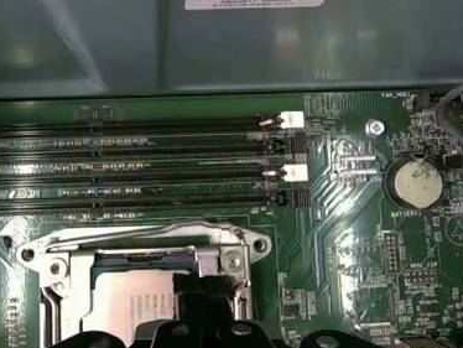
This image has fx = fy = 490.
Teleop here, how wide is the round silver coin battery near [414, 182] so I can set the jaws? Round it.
Something like 2 cm.

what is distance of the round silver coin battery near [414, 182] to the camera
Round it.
It's 20 cm away.

